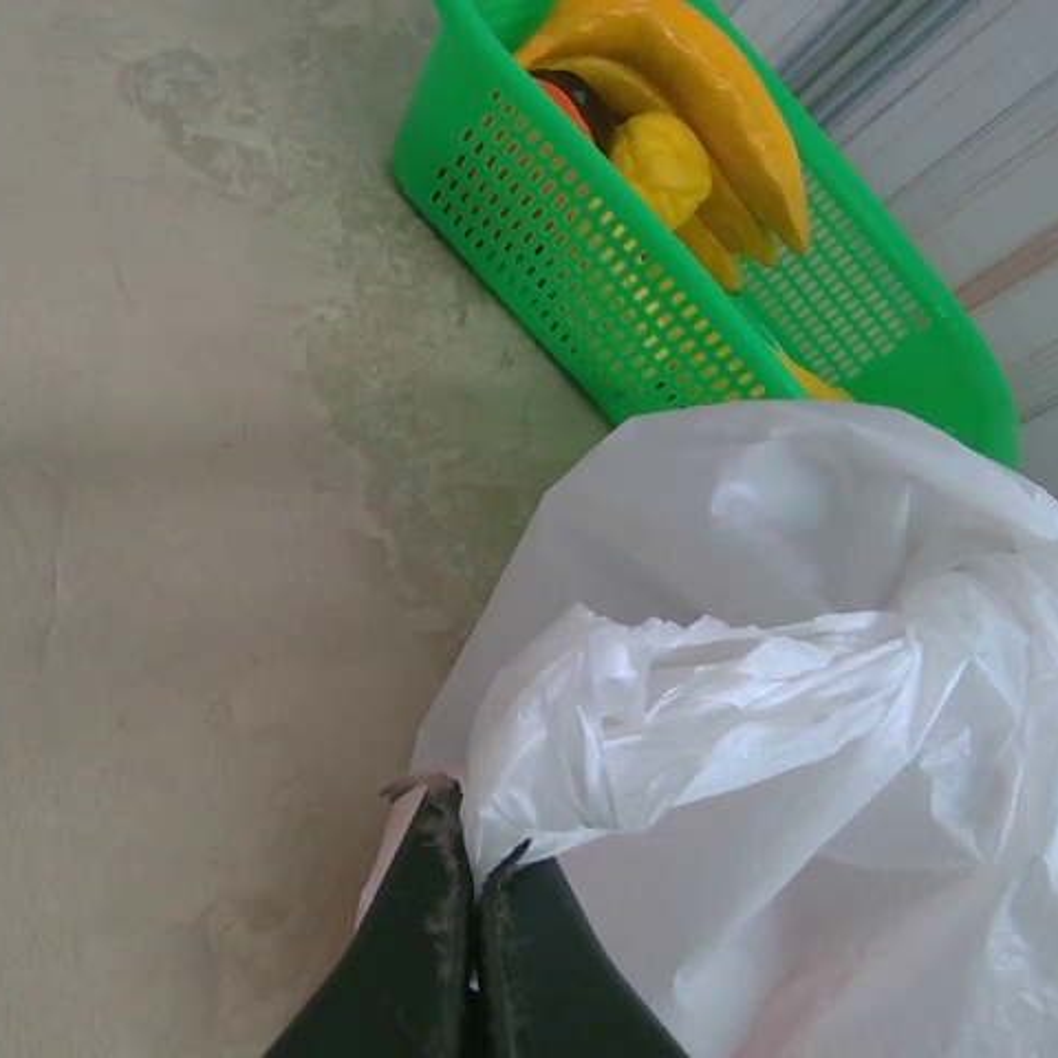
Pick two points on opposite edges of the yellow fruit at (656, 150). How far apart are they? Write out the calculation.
True span ≈ 5.8 cm
Edge pixels: (629, 119), (700, 203)
Span in pixels = √((700 - 629)² + (203 - 119)²) = 110 px
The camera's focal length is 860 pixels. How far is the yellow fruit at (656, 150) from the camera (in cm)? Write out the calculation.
Depth = focal length · true span / span in pixels = 860 · 5.8 / 110 = 45.3 cm
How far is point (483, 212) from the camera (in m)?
0.381
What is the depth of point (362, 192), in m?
0.395
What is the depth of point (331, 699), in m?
0.274
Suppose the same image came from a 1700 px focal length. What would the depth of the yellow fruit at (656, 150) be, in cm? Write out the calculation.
Depth = focal length · true span / span in pixels = 1700 · 5.8 / 110 = 89.6 cm
